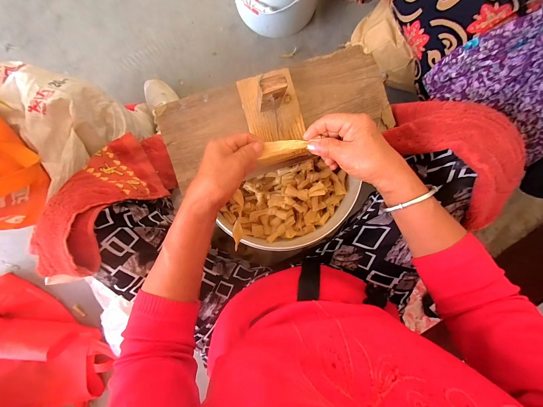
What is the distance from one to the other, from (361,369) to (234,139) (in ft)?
0.94

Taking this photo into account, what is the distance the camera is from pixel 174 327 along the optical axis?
0.937 ft

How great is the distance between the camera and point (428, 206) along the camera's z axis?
276 millimetres

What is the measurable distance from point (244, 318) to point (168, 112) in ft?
1.17

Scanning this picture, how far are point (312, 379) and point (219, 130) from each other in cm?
36.7

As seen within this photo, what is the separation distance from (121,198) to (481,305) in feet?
1.63

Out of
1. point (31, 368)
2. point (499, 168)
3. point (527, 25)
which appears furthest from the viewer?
point (31, 368)

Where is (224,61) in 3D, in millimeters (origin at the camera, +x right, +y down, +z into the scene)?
(-145, -442, 735)

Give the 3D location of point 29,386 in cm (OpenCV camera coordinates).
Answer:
(-72.4, 54.7, 70.9)

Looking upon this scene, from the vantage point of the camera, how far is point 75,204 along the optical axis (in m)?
0.33

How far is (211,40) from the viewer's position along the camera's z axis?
734 millimetres

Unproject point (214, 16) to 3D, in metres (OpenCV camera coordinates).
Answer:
(-0.176, -0.577, 0.731)

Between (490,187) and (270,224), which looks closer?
(490,187)

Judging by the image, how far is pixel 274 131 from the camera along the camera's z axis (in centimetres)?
38.9

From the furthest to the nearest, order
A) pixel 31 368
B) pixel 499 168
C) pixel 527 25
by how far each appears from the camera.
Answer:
pixel 31 368, pixel 527 25, pixel 499 168

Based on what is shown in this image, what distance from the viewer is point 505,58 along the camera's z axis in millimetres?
350

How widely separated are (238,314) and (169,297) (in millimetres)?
129

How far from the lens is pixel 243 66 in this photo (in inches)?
28.82

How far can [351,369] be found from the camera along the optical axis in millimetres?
223

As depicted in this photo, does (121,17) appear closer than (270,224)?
No

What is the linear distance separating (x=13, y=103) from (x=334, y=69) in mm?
558

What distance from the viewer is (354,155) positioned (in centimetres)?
28.1

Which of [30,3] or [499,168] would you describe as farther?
[30,3]
